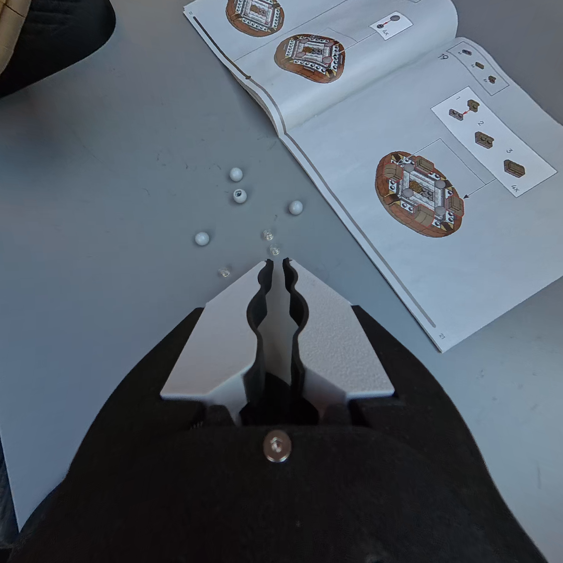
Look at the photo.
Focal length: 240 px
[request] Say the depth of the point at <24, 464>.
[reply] about 0.151 m
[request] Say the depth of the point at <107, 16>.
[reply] about 0.233 m
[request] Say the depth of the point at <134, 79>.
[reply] about 0.222 m
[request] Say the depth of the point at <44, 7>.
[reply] about 0.226 m
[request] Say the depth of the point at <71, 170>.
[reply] about 0.203 m
